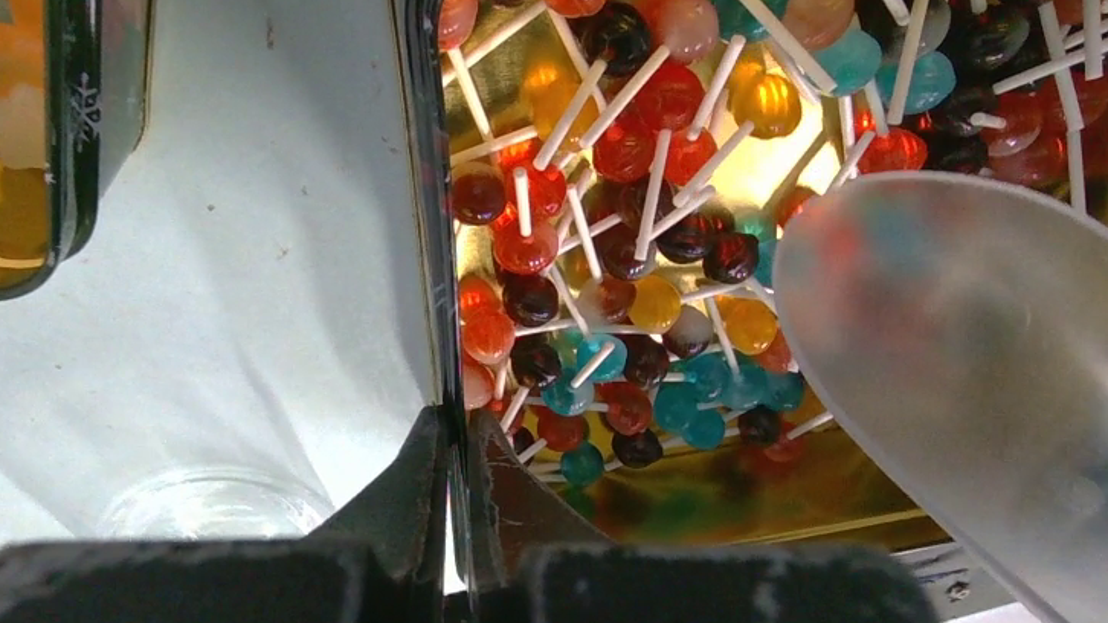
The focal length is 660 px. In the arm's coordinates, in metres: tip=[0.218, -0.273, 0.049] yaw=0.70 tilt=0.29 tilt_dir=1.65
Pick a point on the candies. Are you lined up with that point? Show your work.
Candies: pixel (614, 249)
Going straight down, the gripper lands at: (435, 312)
Error right in the image ≈ 0.044 m
Error up in the image ≈ 0.023 m
Image right, in the arm's axes = (cos(yaw), sin(yaw)) = (cos(0.70), sin(0.70)) = (0.765, 0.644)
Image up, in the arm's axes = (-sin(yaw), cos(yaw)) = (-0.644, 0.765)
Move = error right * image right + error up * image up = 0.044 * (0.765, 0.644) + 0.023 * (-0.644, 0.765) = (0.019, 0.046) m
Goal = tip + move = (0.218, -0.273) + (0.019, 0.046) = (0.237, -0.227) m
Distance to move = sqrt(0.019^2 + 0.046^2) = 0.050 m
Lined up (within 0.02 m)? 0.050 >= 0.02, so no
